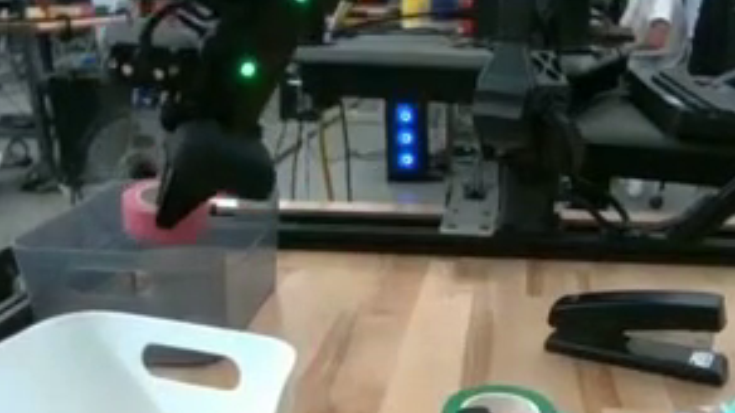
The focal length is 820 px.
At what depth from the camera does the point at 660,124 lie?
778mm

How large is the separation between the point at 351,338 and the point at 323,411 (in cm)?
9.6

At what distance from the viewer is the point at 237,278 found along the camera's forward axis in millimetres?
562

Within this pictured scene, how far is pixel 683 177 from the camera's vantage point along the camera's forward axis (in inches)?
29.96

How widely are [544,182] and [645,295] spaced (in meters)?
0.211

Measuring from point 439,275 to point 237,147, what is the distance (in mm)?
232

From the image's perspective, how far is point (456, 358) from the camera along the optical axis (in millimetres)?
540

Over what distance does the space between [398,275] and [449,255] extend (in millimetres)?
63

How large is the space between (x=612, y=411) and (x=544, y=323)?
0.124m

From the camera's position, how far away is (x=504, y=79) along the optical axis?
65.1cm

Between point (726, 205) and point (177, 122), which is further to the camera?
point (726, 205)

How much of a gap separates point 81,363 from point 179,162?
0.146 metres

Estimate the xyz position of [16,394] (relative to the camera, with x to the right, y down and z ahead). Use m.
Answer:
(-0.162, 0.088, 0.385)

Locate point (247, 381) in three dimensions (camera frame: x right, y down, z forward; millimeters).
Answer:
(-56, 84, 387)

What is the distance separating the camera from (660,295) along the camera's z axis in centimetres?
53.6

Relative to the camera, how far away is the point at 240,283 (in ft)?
1.869

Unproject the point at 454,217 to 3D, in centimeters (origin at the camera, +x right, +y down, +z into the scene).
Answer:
(8.2, 1.2, 76.4)

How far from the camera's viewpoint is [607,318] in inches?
21.33

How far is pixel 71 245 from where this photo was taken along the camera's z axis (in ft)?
1.970
